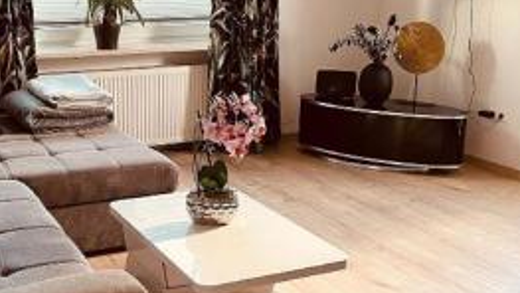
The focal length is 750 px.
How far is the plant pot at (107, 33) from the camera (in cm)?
482.8
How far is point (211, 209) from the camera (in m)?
2.763
